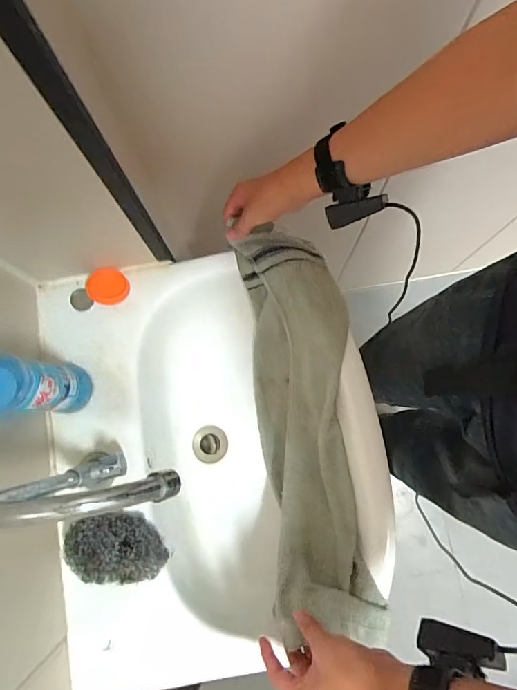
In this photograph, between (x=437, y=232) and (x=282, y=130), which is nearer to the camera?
(x=282, y=130)

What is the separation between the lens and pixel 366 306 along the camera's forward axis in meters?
1.472

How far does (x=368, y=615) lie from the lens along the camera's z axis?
51.2 centimetres

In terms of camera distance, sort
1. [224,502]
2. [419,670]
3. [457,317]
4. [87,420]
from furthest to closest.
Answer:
[224,502] → [87,420] → [457,317] → [419,670]

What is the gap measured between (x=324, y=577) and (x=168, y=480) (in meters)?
0.334

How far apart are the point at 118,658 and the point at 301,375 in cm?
44.3

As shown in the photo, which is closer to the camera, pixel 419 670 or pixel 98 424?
pixel 419 670

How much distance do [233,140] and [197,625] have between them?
67.5 cm

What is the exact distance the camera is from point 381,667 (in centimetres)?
39.6

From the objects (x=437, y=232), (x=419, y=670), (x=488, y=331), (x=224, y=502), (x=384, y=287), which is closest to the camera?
(x=419, y=670)

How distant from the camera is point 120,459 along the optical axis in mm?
518

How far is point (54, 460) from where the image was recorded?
0.575 metres

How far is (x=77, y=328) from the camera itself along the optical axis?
593mm

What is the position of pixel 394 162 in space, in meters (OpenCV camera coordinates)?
(0.137, -0.184, 0.417)

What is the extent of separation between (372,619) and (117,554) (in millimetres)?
324

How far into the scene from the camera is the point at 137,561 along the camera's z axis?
20.21 inches

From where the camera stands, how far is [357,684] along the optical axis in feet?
1.279

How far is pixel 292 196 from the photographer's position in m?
0.519

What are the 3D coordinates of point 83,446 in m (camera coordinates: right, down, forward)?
(-0.241, 0.141, 0.571)

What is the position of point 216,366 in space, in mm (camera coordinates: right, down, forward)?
(-71, 37, 700)

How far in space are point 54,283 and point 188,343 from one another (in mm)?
218

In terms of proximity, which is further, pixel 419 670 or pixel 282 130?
pixel 282 130

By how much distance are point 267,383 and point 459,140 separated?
44.7cm
